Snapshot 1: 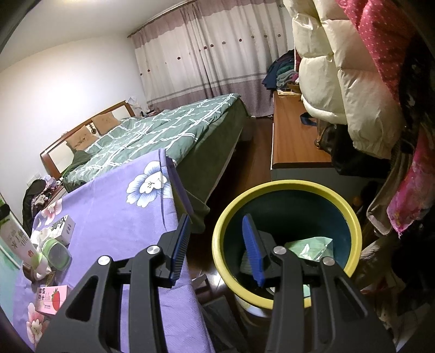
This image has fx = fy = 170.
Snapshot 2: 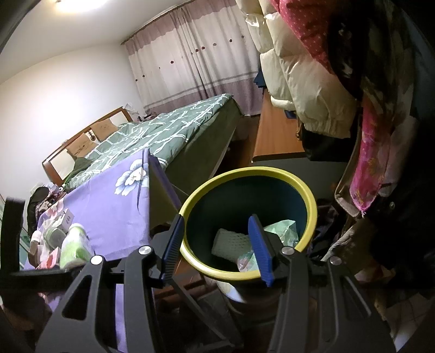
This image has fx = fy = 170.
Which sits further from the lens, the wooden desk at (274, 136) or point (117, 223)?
wooden desk at (274, 136)
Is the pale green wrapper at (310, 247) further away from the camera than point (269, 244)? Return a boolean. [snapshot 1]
True
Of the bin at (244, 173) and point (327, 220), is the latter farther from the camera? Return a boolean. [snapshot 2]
True
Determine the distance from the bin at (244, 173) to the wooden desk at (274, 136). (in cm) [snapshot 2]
45.5
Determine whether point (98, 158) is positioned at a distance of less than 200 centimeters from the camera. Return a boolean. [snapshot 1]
True
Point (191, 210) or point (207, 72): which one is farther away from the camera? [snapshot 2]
point (207, 72)
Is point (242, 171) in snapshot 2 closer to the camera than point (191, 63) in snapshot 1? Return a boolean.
True
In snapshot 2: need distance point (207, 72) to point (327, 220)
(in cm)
292.6
